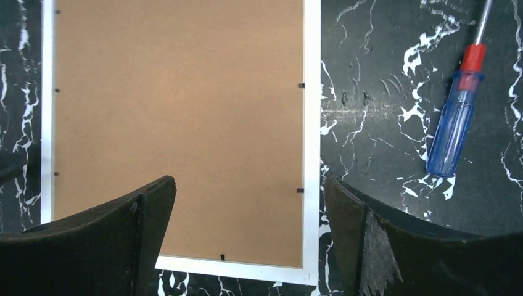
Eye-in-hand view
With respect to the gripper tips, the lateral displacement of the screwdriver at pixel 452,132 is 7in right.
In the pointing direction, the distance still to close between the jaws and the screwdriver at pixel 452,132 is 3in.
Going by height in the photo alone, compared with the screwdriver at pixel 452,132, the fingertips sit lower.
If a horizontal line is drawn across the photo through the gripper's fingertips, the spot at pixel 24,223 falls below it.
